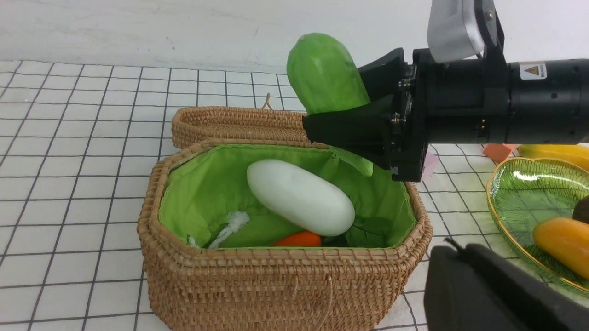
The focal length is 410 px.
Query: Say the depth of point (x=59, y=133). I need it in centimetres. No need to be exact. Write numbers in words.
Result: sixty centimetres
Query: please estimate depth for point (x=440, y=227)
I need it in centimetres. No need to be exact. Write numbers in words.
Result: fifty-seven centimetres
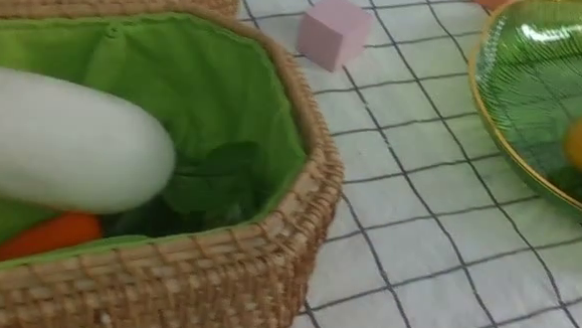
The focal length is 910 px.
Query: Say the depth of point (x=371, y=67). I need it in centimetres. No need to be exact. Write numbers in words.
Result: sixty-five centimetres
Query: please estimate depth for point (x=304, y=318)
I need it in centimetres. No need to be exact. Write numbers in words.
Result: forty-nine centimetres
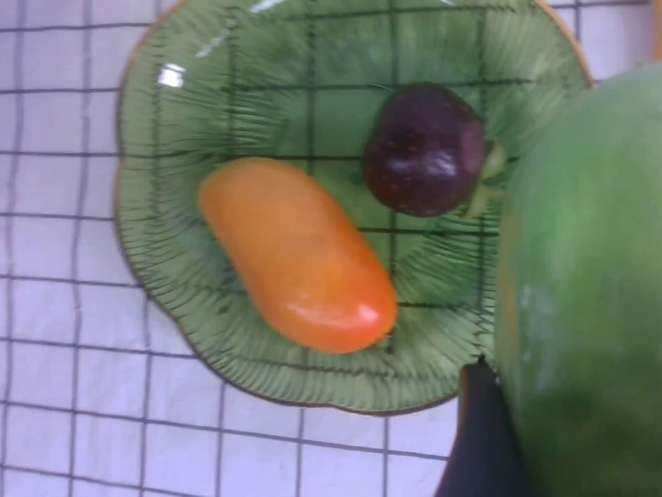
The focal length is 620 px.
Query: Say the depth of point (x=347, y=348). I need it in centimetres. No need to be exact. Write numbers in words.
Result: twenty-nine centimetres
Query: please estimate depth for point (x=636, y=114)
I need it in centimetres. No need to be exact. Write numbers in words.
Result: eight centimetres
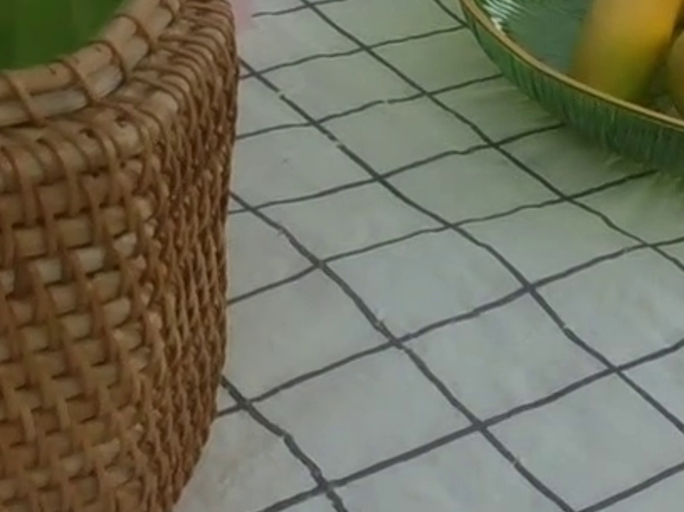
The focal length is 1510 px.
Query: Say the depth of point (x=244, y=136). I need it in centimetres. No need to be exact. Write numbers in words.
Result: fifty-three centimetres
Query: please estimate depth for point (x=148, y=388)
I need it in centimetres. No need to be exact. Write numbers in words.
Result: thirty-three centimetres
